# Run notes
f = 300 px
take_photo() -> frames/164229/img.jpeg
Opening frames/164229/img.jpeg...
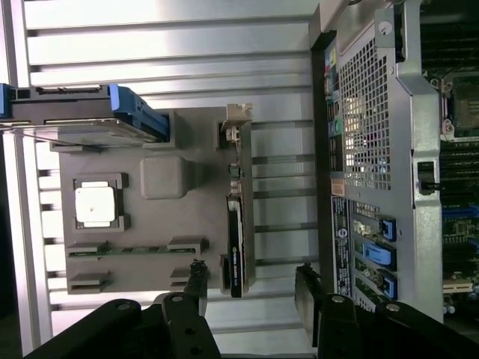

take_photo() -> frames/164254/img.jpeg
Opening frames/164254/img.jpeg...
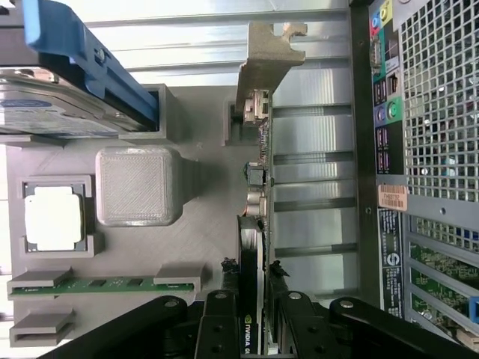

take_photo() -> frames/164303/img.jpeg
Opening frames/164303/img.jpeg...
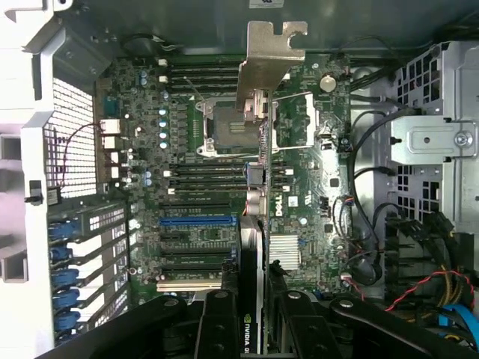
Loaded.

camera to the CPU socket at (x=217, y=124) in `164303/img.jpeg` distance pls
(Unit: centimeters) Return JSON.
{"estimate_cm": 36.8}

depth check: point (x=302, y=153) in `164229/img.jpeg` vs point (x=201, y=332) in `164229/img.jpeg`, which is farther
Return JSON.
{"estimate": "point (x=302, y=153) in `164229/img.jpeg`"}

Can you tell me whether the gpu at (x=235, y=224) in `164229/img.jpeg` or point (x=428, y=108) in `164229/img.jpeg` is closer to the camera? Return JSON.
{"estimate": "point (x=428, y=108) in `164229/img.jpeg`"}

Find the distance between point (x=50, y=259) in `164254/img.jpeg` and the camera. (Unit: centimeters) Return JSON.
{"estimate_cm": 24.1}

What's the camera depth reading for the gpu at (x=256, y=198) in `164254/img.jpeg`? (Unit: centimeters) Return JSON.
{"estimate_cm": 14.8}

